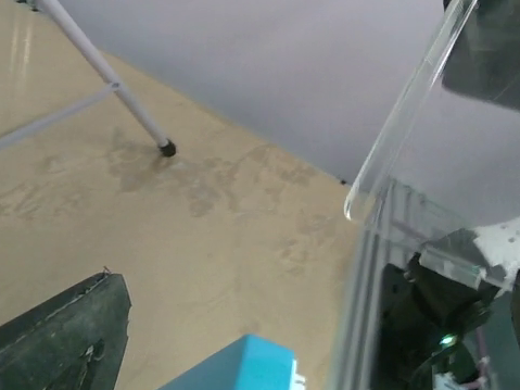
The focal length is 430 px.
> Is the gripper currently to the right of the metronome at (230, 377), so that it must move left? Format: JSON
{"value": true}
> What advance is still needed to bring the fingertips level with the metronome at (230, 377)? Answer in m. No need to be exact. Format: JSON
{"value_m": 0.05}
